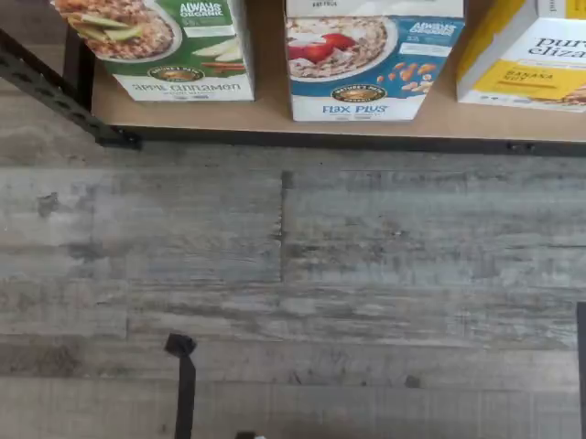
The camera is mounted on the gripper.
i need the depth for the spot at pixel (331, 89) Roughly 48.9 cm
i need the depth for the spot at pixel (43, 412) Roughly 64.6 cm
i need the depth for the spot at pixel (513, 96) Roughly 54.0 cm
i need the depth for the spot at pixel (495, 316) Roughly 63.8 cm
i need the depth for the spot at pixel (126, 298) Roughly 65.3 cm
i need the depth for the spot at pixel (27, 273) Roughly 65.8 cm
